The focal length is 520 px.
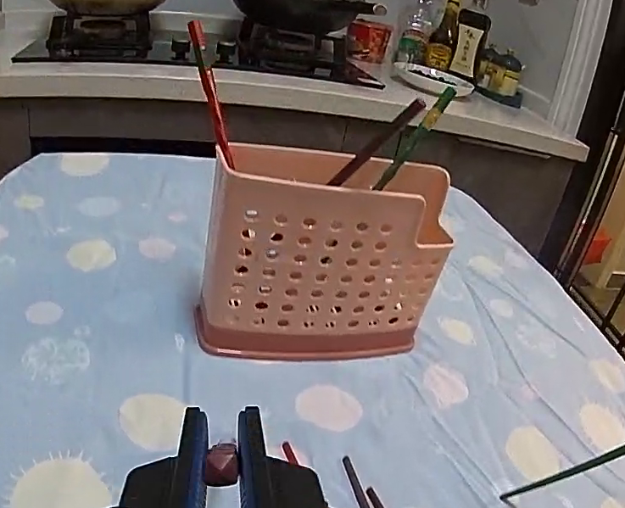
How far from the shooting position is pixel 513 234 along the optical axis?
125.5 cm

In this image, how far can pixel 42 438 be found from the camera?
10.82 inches

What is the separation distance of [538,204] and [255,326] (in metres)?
1.059

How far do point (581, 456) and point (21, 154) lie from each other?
3.128ft

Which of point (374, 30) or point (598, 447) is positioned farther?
point (374, 30)

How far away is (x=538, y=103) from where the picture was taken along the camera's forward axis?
4.275ft

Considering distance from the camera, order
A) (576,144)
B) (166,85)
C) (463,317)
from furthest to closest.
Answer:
1. (576,144)
2. (166,85)
3. (463,317)

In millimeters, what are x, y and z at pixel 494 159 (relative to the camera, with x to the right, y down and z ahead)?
(414, -212, 1114)

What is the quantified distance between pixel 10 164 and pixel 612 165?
1.332 m

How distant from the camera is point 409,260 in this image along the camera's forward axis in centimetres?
38.4

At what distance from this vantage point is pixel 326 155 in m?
0.384

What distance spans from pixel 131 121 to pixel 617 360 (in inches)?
32.81

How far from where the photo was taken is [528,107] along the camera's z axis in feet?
4.416

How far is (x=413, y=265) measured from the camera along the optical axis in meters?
0.390

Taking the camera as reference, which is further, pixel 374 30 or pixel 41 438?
pixel 374 30

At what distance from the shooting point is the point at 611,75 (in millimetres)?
1098

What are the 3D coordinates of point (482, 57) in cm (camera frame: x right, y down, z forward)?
(48.1, -53.7, 131.7)

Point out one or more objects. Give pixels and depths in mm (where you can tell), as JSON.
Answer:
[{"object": "dark red chopstick", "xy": [221, 466]}, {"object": "pink perforated utensil holder", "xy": [323, 279], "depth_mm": 369}, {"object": "blue spotted cloth", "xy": [86, 330], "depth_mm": 365}]
